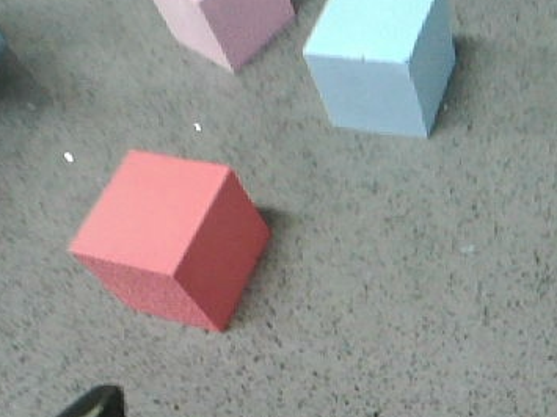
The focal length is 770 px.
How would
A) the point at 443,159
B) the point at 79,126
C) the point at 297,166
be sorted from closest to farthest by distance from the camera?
the point at 443,159 < the point at 297,166 < the point at 79,126

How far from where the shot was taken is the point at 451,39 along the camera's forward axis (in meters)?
0.44

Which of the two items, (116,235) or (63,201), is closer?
(116,235)

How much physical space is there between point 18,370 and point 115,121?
170 millimetres

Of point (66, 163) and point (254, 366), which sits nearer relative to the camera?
point (254, 366)

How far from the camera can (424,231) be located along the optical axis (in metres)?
0.39

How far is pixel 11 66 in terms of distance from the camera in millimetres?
583

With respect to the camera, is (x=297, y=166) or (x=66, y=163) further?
(x=66, y=163)

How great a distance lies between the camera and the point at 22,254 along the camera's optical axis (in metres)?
0.47

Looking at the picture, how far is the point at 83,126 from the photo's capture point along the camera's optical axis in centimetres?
52.2

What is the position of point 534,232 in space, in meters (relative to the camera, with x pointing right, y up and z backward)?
(0.127, -0.012, -0.373)

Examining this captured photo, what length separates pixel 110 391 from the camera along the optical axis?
111 mm

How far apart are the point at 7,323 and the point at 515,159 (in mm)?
292

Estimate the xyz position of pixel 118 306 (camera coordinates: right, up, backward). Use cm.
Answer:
(-8.5, -5.3, -42.8)

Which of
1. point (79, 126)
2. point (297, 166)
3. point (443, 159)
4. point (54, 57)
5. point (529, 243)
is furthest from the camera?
point (54, 57)

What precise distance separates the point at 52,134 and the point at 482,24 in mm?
285

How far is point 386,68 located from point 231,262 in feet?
0.41

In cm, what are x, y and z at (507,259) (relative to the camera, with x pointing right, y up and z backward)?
(11.2, -2.5, -36.9)

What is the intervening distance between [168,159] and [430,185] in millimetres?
137

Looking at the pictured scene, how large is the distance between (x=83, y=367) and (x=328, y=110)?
7.48 inches

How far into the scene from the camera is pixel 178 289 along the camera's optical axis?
14.27 inches

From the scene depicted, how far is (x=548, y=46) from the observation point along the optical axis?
437 mm

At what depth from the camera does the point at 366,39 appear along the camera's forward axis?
1.297 feet
